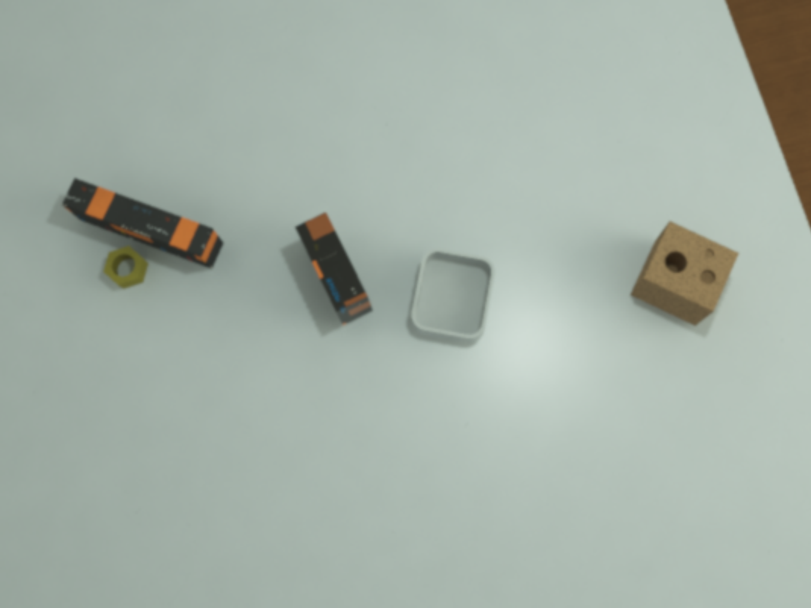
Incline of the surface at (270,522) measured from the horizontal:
0°
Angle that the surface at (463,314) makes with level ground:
0°
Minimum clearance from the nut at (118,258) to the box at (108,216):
0.3 inches
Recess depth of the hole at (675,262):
1.4 inches
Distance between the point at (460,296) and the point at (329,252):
5.0 inches
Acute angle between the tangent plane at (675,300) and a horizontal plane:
89°
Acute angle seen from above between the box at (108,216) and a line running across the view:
21°
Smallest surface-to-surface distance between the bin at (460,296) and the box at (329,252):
1.4 inches
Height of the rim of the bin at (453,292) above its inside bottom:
0.8 inches
